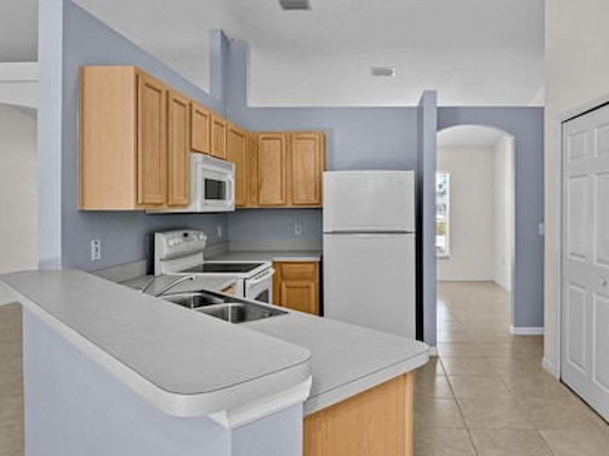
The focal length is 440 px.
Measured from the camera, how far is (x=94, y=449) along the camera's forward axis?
1.38 meters

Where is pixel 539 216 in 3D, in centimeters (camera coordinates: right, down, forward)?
(252, -13, 443)

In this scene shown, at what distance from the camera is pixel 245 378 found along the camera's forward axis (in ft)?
2.60

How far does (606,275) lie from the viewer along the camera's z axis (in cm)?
241

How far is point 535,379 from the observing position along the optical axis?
10.4ft

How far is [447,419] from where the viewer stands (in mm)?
2679

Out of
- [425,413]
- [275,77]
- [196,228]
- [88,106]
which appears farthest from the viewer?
[275,77]

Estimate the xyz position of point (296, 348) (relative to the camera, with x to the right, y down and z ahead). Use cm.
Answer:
(-1, 25, 96)

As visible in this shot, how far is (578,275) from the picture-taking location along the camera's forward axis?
2763 mm

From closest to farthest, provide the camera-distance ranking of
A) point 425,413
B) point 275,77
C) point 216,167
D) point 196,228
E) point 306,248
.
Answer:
point 425,413, point 216,167, point 196,228, point 306,248, point 275,77

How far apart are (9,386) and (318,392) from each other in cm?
346

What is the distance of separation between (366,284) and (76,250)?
2302mm

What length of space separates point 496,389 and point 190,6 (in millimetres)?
3984

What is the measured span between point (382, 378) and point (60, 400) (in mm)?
1163

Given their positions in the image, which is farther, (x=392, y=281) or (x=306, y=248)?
(x=306, y=248)

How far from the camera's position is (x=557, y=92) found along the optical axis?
2973 mm

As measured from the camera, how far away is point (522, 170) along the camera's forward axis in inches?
176

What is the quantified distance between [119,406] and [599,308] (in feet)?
8.57

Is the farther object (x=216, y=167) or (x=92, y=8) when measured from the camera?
(x=92, y=8)

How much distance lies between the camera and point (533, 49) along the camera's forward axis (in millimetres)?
4440

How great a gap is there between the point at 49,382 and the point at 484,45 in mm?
4567

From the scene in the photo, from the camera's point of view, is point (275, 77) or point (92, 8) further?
point (275, 77)

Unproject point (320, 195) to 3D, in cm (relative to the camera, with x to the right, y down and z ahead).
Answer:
(19, -34, 457)
